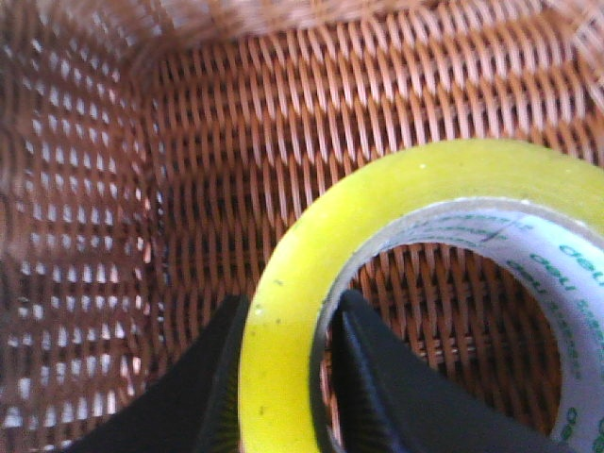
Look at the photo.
How far away does the point at column 287, row 175 sit from the point where this was shot, in m? Use a full sentence.
=> The distance between the camera and the point at column 287, row 175 comes out to 0.194 metres.
Could you check which is nearer to the camera, the point at column 163, row 260 or the point at column 210, row 398? Use a full sentence.
=> Comparing the point at column 163, row 260 and the point at column 210, row 398, the smaller distance from the camera belongs to the point at column 210, row 398.
The point at column 314, row 92: how much farther than the point at column 590, row 251, in m? Use a full sentence.
=> Taking the point at column 590, row 251 as the reference, the point at column 314, row 92 is farther away by 0.100 metres.
